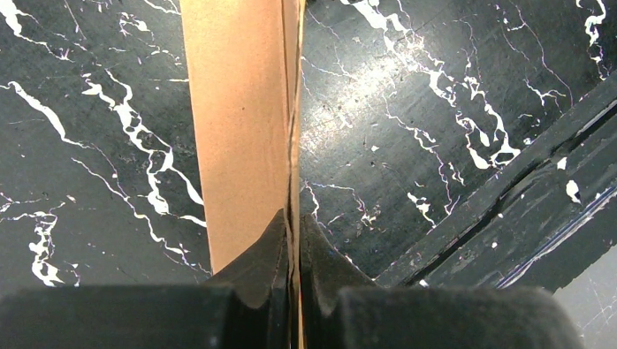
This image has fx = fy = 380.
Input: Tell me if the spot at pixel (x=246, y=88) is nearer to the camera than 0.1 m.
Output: no
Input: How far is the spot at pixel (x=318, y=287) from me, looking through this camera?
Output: 0.076 m
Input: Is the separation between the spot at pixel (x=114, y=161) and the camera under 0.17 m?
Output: no
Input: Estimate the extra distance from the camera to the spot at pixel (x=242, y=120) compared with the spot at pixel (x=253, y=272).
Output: 0.083 m
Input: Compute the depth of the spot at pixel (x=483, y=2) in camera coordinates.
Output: 0.300 m
